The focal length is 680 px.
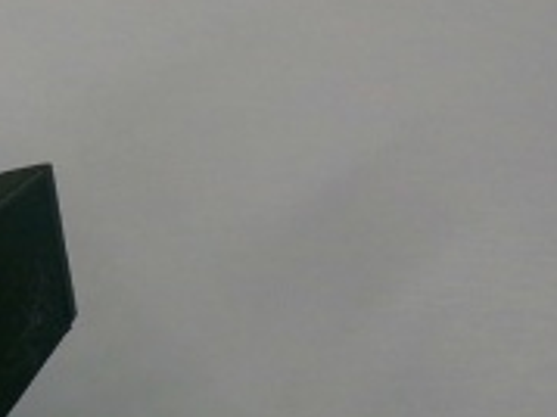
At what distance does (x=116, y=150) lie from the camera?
252 millimetres

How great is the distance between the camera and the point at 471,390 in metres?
0.208

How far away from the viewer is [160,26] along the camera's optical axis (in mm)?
280

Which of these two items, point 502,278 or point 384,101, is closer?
point 502,278

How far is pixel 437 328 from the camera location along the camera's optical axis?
21.7 centimetres

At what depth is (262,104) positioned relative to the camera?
0.261 meters

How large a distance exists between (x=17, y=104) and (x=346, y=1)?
136 millimetres

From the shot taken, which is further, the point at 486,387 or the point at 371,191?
the point at 371,191

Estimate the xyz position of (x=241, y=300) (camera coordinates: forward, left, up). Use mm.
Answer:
(224, 11, -30)

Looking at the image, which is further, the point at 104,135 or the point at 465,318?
the point at 104,135

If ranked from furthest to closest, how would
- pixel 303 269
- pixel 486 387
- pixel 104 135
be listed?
pixel 104 135 → pixel 303 269 → pixel 486 387

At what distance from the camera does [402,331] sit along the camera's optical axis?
0.713 ft

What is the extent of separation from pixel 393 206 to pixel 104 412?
0.378ft

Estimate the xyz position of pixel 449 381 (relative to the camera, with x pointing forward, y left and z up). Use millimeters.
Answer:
(209, -55, -55)

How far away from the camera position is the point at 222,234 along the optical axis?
235 millimetres

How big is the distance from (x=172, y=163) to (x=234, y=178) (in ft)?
0.077

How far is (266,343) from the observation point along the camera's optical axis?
0.712 ft

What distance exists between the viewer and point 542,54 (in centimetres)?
27.0

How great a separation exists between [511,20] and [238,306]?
168 mm

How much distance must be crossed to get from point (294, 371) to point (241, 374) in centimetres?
1.6

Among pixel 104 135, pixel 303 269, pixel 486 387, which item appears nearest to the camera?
pixel 486 387

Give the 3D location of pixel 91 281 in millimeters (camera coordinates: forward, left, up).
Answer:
(229, 60, -24)
